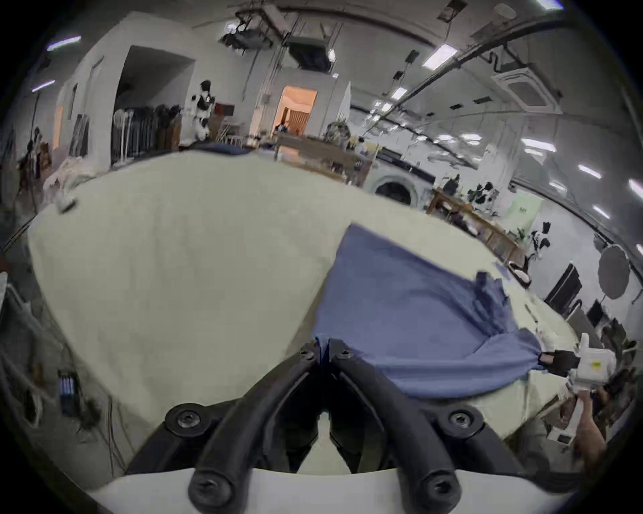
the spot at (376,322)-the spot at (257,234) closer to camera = the spot at (376,322)
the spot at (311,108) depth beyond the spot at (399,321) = 484.0cm
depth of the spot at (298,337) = 20.6cm
